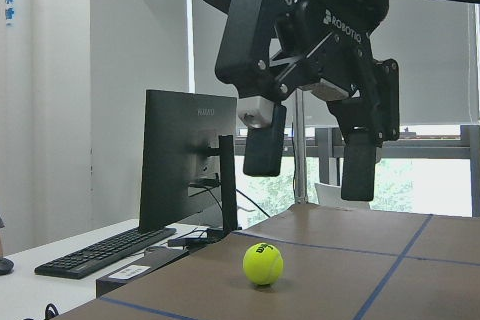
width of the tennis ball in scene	65 millimetres
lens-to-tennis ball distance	765 millimetres
